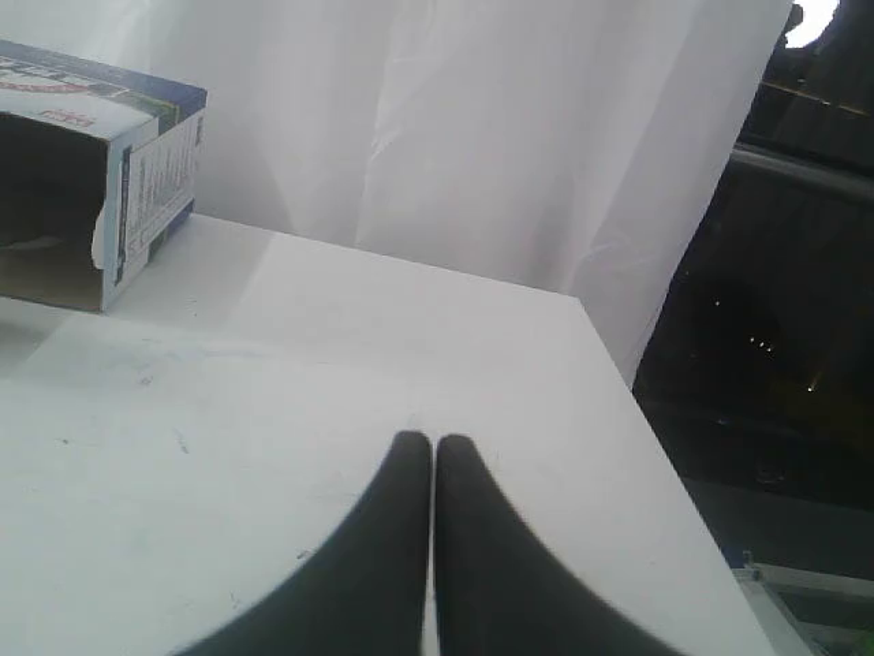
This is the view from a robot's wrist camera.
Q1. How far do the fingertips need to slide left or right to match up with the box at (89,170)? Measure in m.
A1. Maybe 0.231 metres to the left.

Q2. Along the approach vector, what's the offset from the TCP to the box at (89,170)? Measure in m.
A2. I'd say 0.367 metres.

